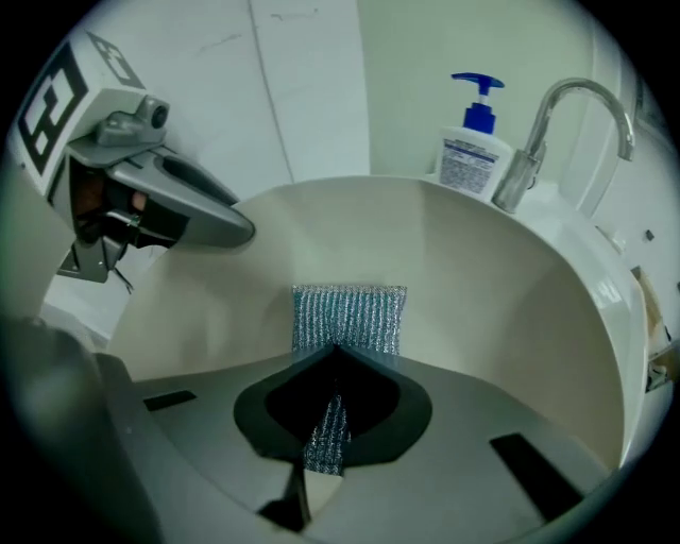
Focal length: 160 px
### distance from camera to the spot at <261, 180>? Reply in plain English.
The range from the camera to the spot at <261, 180> is 6.3 in.

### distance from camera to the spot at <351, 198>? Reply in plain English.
The range from the camera to the spot at <351, 198> is 4.8 in.

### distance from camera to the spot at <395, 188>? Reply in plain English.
The range from the camera to the spot at <395, 188> is 4.4 in.

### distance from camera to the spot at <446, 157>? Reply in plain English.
The range from the camera to the spot at <446, 157> is 5.0 in.

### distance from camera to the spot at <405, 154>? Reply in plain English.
The range from the camera to the spot at <405, 154> is 10.0 in.

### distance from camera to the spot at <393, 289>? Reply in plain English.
The range from the camera to the spot at <393, 289> is 4.8 in.

